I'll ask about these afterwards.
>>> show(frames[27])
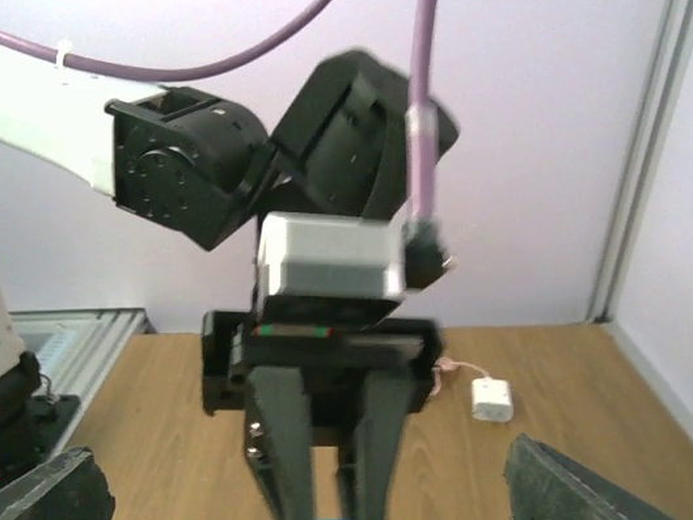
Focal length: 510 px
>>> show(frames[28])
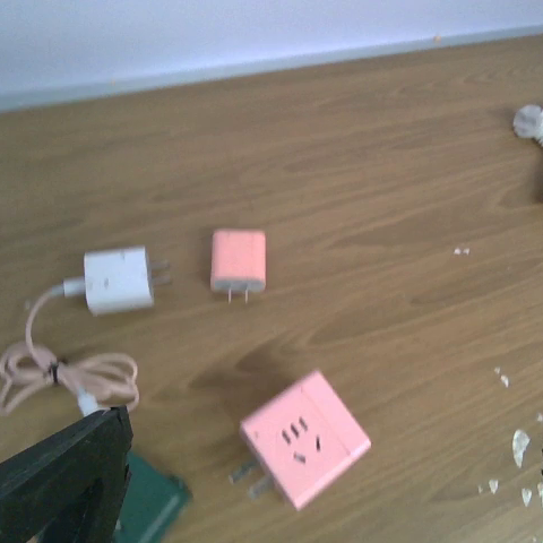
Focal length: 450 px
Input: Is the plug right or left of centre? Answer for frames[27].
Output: Right
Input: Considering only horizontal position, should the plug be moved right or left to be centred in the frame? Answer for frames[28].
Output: Right
